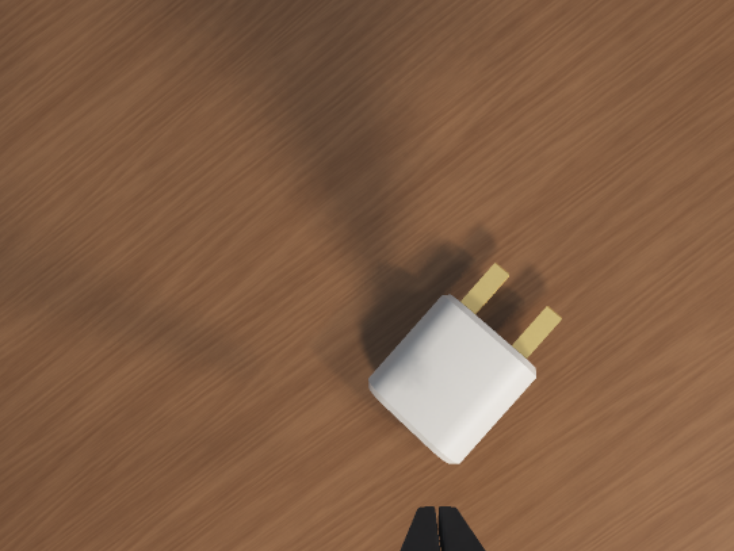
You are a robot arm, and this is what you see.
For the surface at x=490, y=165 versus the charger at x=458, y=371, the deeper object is the surface at x=490, y=165.
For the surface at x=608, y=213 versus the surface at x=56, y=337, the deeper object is the surface at x=56, y=337.
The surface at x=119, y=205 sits 0.246 m from the camera.
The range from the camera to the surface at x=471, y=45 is 0.227 m.
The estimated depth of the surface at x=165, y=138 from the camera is 0.247 m.
